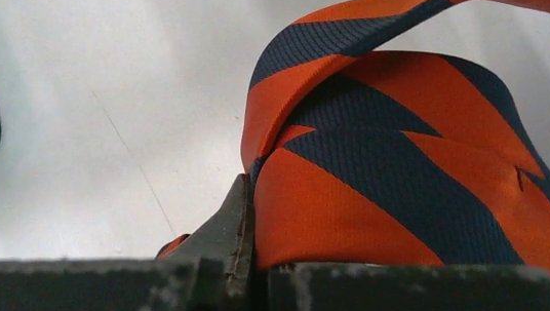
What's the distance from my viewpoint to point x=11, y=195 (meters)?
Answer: That's 0.414 meters.
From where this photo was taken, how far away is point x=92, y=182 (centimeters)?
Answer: I'd estimate 33.0 centimeters.
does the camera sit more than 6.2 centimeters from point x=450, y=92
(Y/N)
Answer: Y
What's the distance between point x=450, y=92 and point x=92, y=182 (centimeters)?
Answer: Best guess: 29.1 centimeters.
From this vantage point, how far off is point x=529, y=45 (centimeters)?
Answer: I'd say 15.7 centimeters.
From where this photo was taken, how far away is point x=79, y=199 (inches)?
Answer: It's 13.5 inches away.
